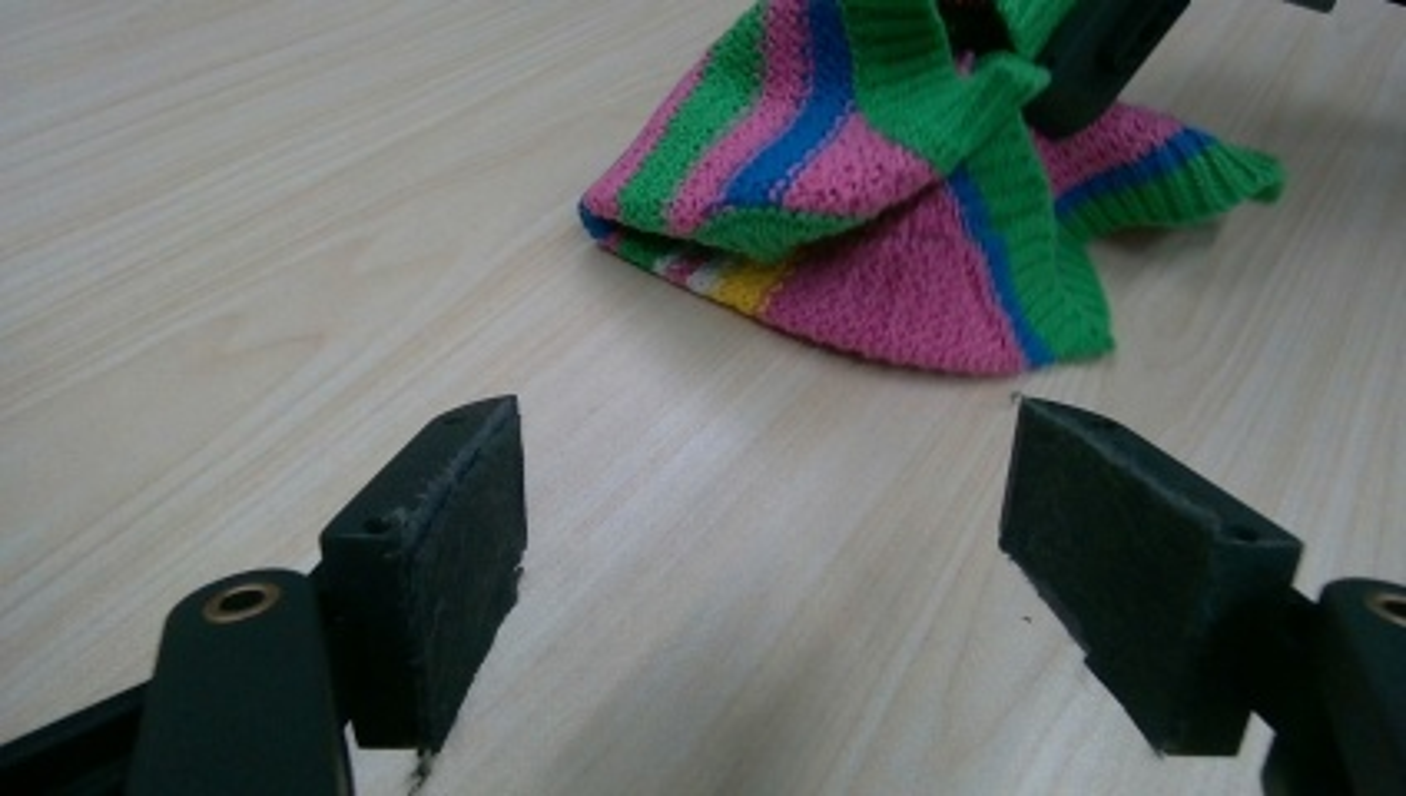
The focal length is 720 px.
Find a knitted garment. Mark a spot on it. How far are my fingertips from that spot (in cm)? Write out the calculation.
Where the fingertips would meet: at (764, 446), depth ~ 11.4 cm
Knitted garment: at (837, 190), depth ~ 15.3 cm
Forward = object depth - fingertip depth = 15.3 - 11.4 = 3.9 cm
Right of the fingertips ~ 1.9 cm
Down from the fingertips ~ -5.2 cm
Total distance = sqrt(forward**2 + right**2 + down**2) = sqrt(3.9**2 + 1.9**2 + (-5.2)**2) = 6.8 cm
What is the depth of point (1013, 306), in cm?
17.9
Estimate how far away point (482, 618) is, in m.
0.085
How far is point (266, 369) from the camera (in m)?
0.172
